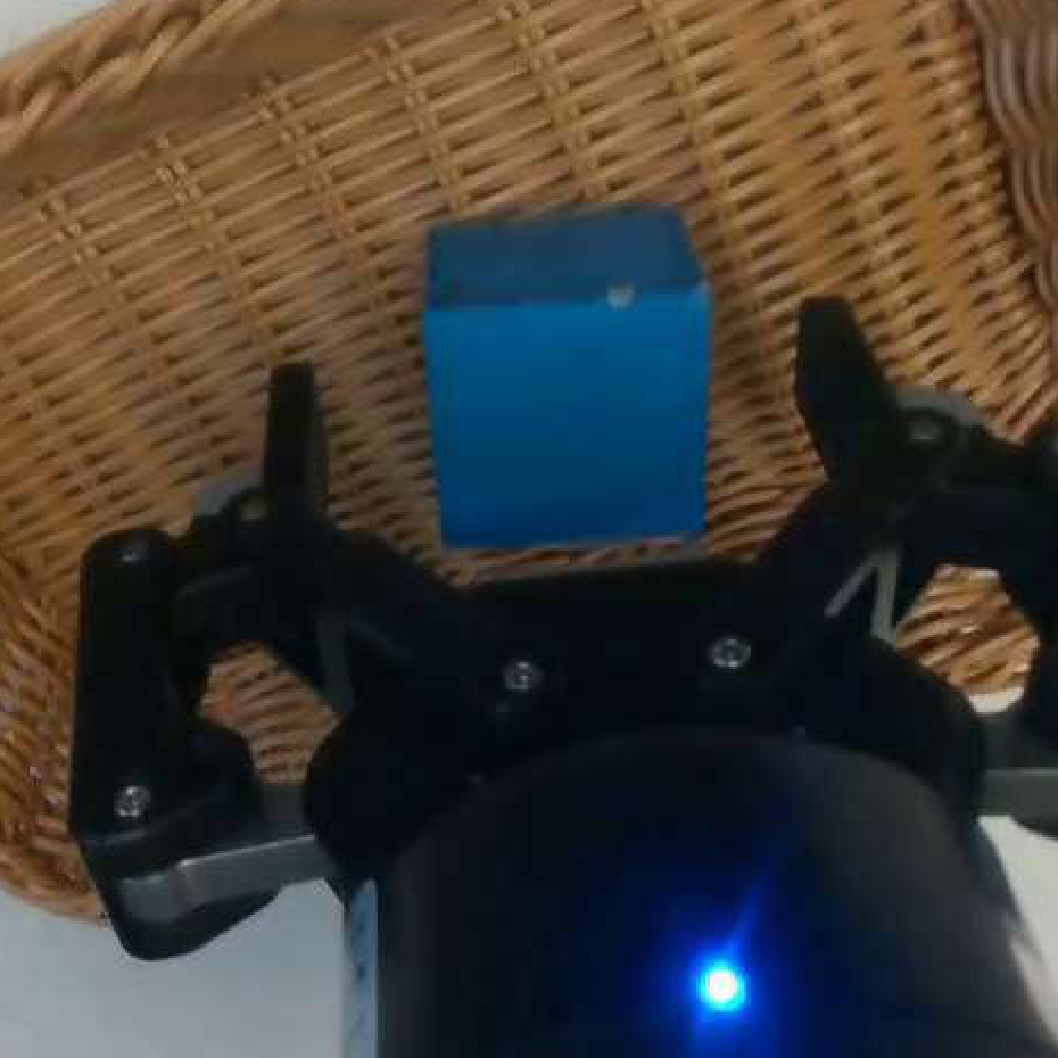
What's the actual width across the blue block near (565, 324)?
[a] 5 centimeters
[b] 3 centimeters
[c] 8 centimeters
[d] 2 centimeters
Answer: [a]
